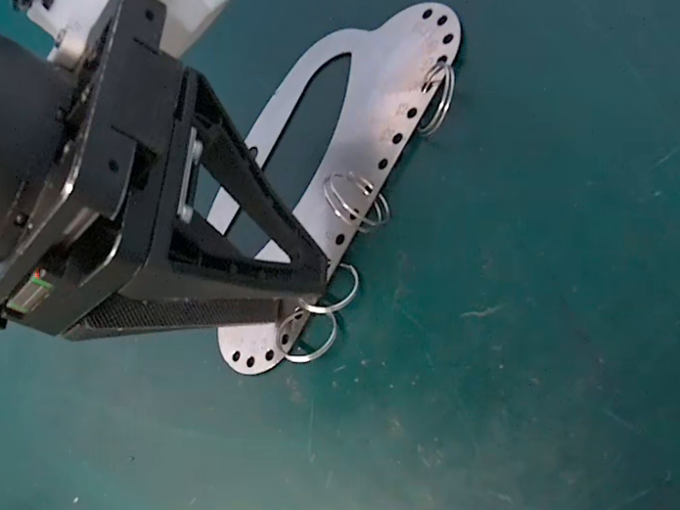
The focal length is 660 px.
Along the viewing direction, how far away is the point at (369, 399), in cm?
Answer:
roughly 22.2cm
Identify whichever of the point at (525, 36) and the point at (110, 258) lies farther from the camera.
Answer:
the point at (525, 36)
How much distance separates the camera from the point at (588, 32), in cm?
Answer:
roughly 23.3cm
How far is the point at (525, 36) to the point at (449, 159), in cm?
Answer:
roughly 4.5cm
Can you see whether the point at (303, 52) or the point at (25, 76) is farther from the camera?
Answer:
the point at (303, 52)
